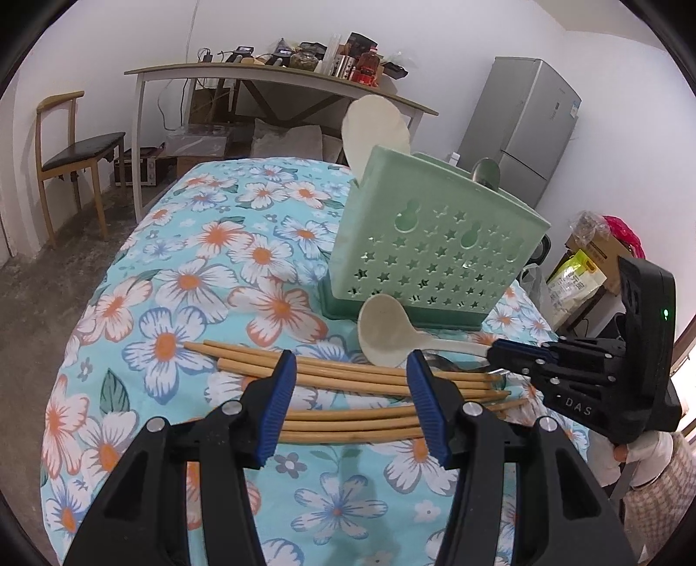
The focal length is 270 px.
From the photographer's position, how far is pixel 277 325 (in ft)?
0.605

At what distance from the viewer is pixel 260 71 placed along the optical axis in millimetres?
624

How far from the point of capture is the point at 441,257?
19.9 centimetres

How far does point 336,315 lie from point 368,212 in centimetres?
8.8

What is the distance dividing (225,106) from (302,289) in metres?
1.888

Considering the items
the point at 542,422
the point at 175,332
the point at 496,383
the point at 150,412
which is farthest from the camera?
the point at 496,383

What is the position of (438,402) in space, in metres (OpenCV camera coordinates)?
(0.030, 0.037, 0.081)

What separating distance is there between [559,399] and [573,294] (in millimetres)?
1477

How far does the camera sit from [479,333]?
256 mm

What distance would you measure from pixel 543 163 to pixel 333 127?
5.335 ft

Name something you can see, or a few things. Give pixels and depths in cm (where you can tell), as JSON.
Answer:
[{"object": "cluttered desk", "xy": [279, 74], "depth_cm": 64.3}, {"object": "grey fridge", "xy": [522, 126], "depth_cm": 129.7}, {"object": "green star-pierced utensil holder", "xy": [435, 244], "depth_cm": 19.0}, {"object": "wooden chair", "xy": [65, 157]}, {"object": "white paddle", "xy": [374, 126], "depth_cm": 14.7}, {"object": "white spoon", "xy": [387, 331], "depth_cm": 20.5}]

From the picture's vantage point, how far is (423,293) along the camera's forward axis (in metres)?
0.221

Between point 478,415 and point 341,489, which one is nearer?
point 478,415

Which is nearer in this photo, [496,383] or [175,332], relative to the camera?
[175,332]

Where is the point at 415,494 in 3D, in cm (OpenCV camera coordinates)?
(4.0, 12.0, 12.3)

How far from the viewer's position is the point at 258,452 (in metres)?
0.062

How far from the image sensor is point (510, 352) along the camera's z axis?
0.180 metres

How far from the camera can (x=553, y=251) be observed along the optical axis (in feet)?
5.416
